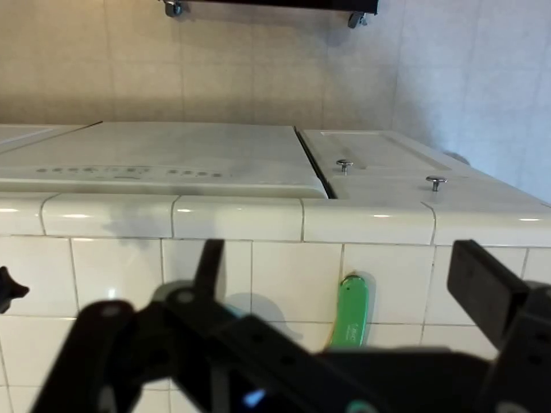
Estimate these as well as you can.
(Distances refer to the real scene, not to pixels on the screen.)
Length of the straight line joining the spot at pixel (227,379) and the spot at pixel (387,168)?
725 millimeters

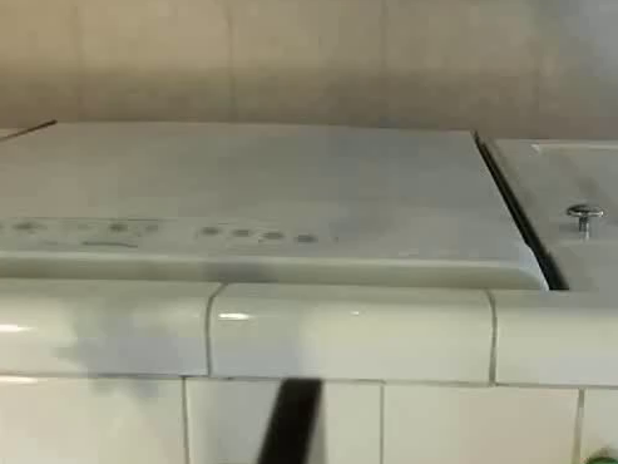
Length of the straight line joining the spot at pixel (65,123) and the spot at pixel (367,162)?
565 millimeters

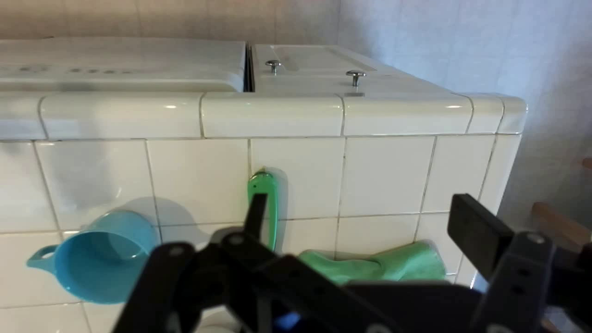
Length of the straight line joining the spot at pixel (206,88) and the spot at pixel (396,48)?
1027 millimeters

